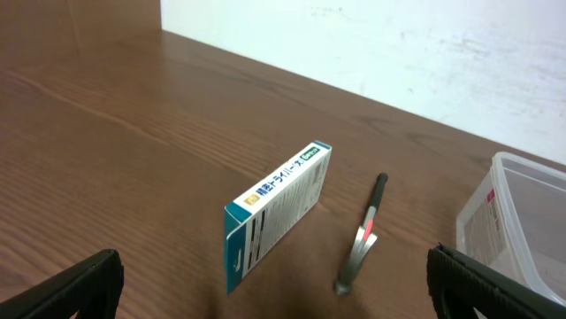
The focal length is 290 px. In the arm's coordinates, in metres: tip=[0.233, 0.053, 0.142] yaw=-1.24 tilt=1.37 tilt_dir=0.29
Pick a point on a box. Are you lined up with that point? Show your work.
Box: pixel (262, 213)
Where the gripper would land if it went straight down: below the image
Error right in the image ≈ 0.001 m
Error up in the image ≈ 0.095 m
Image right, in the arm's axes = (cos(yaw), sin(yaw)) = (cos(-1.24), sin(-1.24)) = (0.325, -0.946)
Image up, in the arm's axes = (-sin(yaw), cos(yaw)) = (0.946, 0.325)
Move = error right * image right + error up * image up = 0.001 * (0.325, -0.946) + 0.095 * (0.946, 0.325) = (0.090, 0.030) m
Target = tip + move = (0.233, 0.053) + (0.090, 0.030) = (0.323, 0.083) m
Length of the move = sqrt(0.090^2 + 0.030^2) = 0.095 m
Lined up (within 0.02 m)? 0.095 >= 0.02, so no
